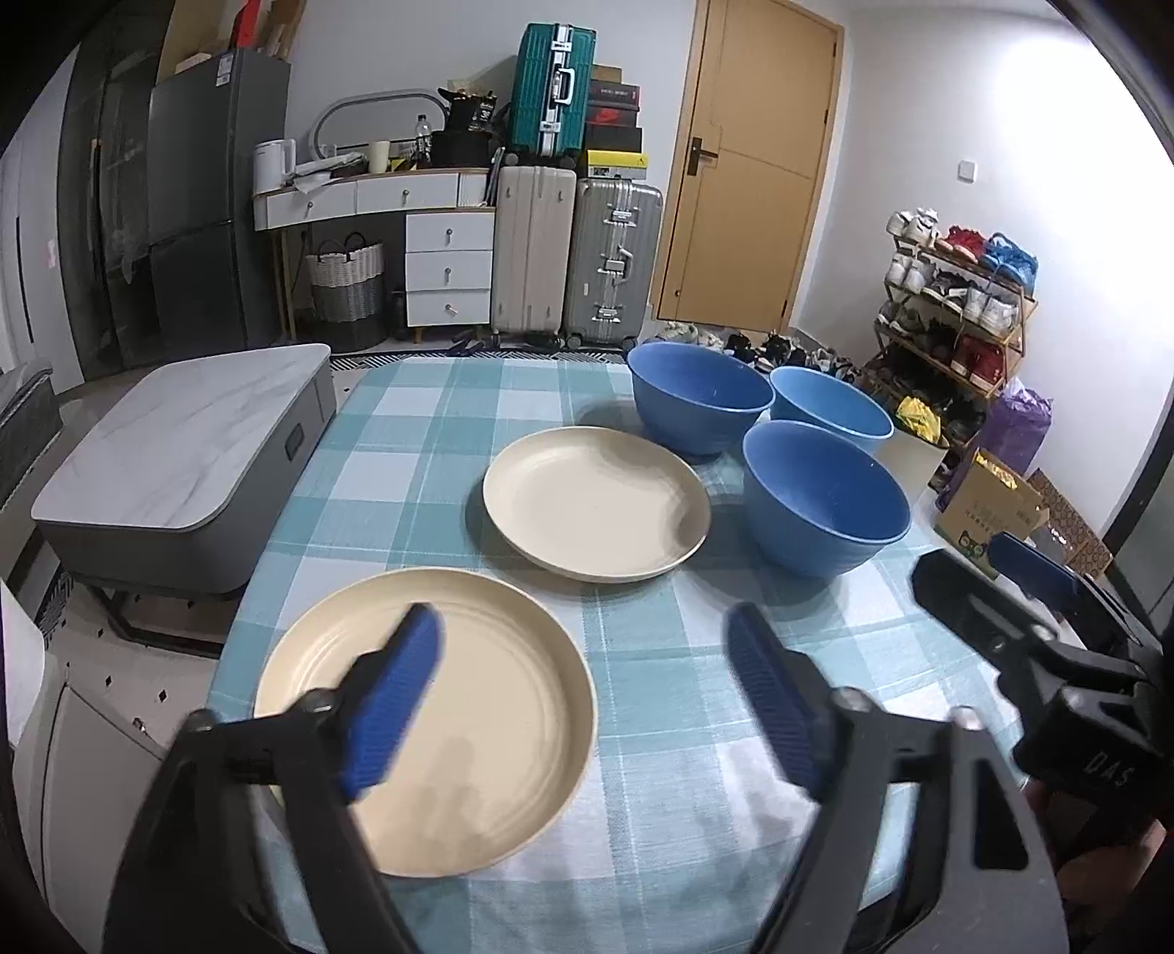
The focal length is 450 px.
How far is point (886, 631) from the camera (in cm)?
31.8
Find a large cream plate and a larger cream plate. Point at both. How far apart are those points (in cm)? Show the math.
Large cream plate: pixel (596, 505), depth ≈ 40.4 cm
Larger cream plate: pixel (491, 759), depth ≈ 21.5 cm
Gap across the image ≈ 15.0 cm
Depth gap = 40.4 − 21.5 = 18.9 cm
Total distance = √(gap across the image² + depth gap²) = √(15.0² + 18.9²) = 24.1 cm
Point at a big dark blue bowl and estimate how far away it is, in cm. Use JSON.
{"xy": [703, 382], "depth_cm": 53.1}
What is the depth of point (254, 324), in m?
1.474
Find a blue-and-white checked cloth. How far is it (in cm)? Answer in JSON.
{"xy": [674, 846], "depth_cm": 18.8}
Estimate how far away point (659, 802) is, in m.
0.210
